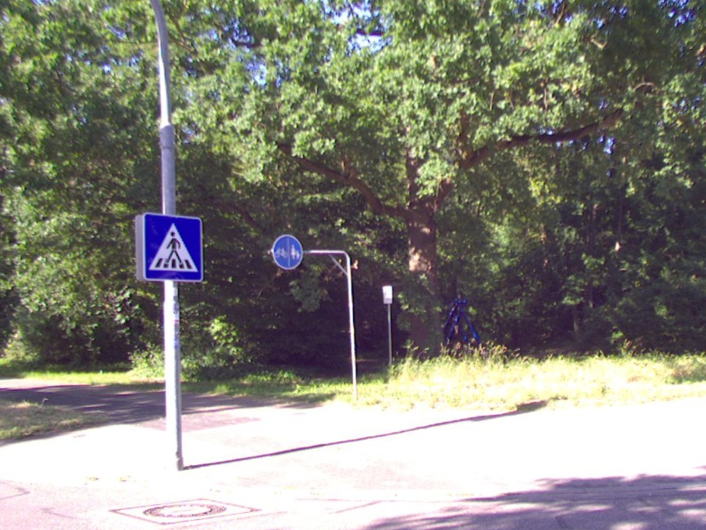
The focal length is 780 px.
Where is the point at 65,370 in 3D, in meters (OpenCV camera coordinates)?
(-10.41, 3.76, 28.67)

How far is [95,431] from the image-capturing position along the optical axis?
12.6 metres

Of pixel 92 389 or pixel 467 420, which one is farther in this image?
pixel 92 389

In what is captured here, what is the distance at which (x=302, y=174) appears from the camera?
78.3ft

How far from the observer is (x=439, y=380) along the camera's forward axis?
18.5 m

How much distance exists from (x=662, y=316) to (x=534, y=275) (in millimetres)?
10899

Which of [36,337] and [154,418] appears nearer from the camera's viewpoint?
[154,418]

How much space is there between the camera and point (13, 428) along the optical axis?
12611mm

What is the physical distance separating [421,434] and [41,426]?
6.27 meters

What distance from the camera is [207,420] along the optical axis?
13480mm

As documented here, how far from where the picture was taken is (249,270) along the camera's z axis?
74.7 feet

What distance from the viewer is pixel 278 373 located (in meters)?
22.3

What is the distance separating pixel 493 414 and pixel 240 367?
11.1 m

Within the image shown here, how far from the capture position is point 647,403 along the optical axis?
45.3 ft

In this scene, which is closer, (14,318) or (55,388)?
(55,388)

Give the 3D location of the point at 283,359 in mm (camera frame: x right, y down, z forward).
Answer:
(-2012, 2711, 22769)

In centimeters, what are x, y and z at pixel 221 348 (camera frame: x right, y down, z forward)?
(-382, 239, 2285)

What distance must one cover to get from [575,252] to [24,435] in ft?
103

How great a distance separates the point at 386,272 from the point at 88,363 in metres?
14.6

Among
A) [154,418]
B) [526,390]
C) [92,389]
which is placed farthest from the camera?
[92,389]

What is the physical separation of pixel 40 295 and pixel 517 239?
25856 millimetres

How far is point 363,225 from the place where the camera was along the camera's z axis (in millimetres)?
23430

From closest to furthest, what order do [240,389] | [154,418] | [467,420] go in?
[467,420] → [154,418] → [240,389]
